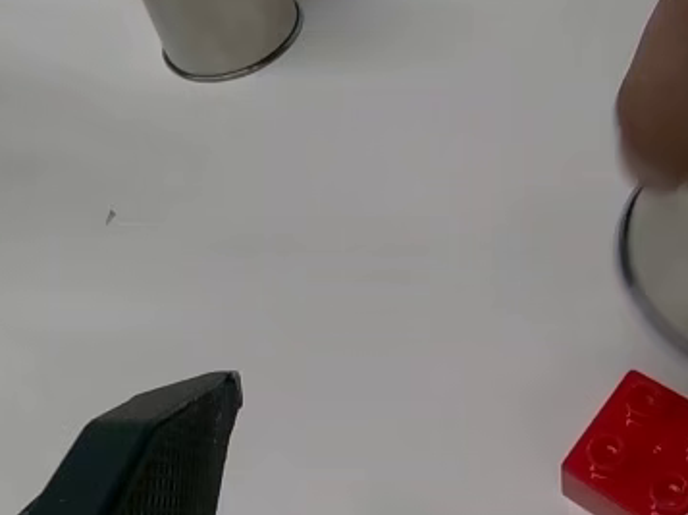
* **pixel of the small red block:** column 656, row 463
